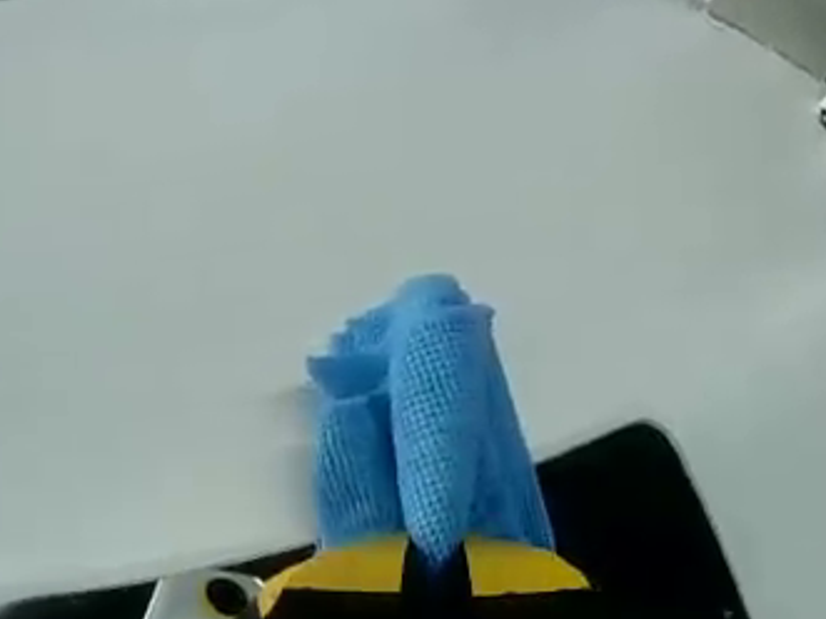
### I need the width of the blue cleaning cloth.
~5.2 cm

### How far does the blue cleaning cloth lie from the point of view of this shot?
~12.4 cm

